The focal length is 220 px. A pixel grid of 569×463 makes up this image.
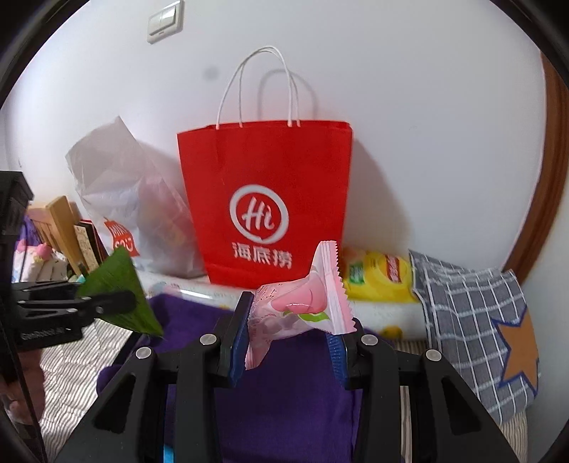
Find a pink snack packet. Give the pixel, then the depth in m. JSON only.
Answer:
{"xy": [302, 310], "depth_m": 0.097}

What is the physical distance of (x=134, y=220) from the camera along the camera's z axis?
292 mm

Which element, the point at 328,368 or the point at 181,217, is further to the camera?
the point at 181,217

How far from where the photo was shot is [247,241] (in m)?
0.313

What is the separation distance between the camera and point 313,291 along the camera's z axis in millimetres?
101

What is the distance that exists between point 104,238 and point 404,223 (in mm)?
611

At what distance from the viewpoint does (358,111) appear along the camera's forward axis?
0.900 ft

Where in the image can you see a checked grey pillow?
[473,321]

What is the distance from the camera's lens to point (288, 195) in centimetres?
25.8

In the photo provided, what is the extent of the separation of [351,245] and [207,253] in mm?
260

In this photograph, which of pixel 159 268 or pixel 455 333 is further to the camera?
pixel 159 268

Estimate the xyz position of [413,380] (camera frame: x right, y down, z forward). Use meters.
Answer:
(0.047, 0.052, 0.061)

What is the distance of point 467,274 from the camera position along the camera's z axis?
305 mm

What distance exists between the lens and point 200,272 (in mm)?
402

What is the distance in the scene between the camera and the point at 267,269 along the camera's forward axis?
33.1 centimetres

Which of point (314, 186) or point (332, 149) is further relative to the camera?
point (314, 186)

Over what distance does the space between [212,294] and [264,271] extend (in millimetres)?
87

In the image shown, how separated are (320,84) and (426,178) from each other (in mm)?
228

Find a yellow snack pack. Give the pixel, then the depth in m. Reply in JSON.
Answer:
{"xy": [381, 274], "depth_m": 0.343}

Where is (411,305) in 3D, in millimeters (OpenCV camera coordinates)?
(189, 96, 290)
